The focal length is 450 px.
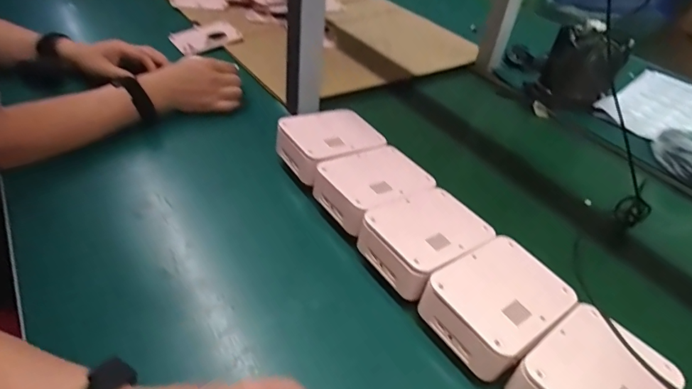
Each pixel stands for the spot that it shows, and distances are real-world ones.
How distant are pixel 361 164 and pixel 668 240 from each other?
0.535 m

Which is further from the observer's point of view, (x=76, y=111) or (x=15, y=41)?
(x=15, y=41)

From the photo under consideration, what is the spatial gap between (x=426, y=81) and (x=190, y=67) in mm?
430

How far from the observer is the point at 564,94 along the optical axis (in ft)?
2.705

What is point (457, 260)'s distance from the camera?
17.54 inches

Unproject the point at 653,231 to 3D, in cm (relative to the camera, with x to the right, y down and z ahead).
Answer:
(49.9, 6.0, 72.9)

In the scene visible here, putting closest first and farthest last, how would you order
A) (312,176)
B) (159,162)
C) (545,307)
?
1. (545,307)
2. (312,176)
3. (159,162)

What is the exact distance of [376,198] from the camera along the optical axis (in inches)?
20.20

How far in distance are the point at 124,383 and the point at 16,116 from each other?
1.465 feet

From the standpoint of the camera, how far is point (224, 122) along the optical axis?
755 mm

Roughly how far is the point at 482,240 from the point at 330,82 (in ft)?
1.825

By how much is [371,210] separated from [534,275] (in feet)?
0.580

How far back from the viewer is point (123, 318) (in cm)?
81.0

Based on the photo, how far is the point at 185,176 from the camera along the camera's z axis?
78.5cm

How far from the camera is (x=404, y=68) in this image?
99.7 centimetres

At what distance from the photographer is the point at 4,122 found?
569mm

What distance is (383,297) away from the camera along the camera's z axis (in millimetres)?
508

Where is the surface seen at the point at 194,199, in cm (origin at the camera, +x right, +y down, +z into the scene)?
(-27.6, 0.8, 81.9)

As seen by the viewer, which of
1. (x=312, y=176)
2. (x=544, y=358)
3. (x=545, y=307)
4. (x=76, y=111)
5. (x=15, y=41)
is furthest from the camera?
(x=15, y=41)

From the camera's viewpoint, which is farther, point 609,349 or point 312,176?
point 312,176

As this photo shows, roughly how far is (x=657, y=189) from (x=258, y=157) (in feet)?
2.178

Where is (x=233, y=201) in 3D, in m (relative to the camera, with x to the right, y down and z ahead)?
(-0.215, 0.013, 0.859)

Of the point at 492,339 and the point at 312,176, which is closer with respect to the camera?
the point at 492,339
